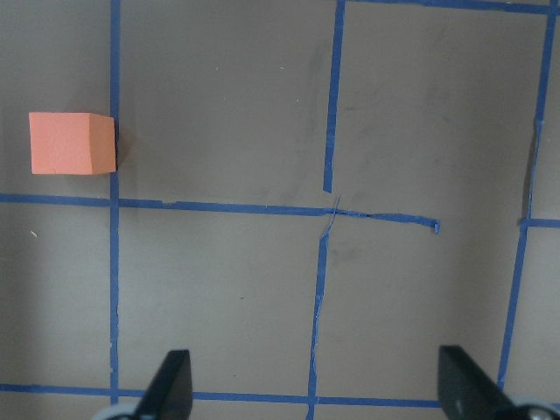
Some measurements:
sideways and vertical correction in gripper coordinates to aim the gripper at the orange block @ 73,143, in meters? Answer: 0.221 meters left; 0.099 meters up.
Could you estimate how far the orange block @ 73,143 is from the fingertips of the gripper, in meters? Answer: 0.349 meters.
